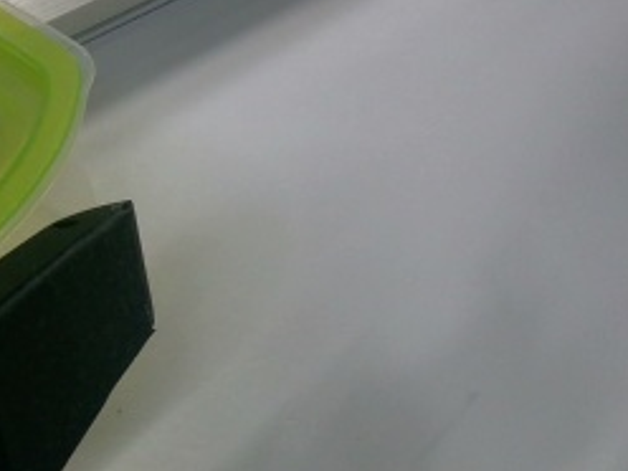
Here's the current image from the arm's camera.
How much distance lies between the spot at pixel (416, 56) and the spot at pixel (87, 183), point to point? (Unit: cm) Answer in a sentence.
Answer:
The segment joining the spot at pixel (416, 56) and the spot at pixel (87, 183) has a length of 13.1 cm.
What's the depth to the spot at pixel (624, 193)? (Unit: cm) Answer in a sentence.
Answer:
In camera coordinates, the spot at pixel (624, 193) has a depth of 17.2 cm.
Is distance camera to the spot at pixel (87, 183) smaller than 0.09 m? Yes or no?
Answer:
no
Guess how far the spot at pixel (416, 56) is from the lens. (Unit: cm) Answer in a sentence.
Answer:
Measured from the camera, the spot at pixel (416, 56) is 21.8 cm away.
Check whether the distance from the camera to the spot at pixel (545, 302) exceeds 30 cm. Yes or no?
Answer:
no
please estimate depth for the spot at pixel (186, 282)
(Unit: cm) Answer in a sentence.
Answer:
Looking through the camera, the spot at pixel (186, 282) is about 16.6 cm away.
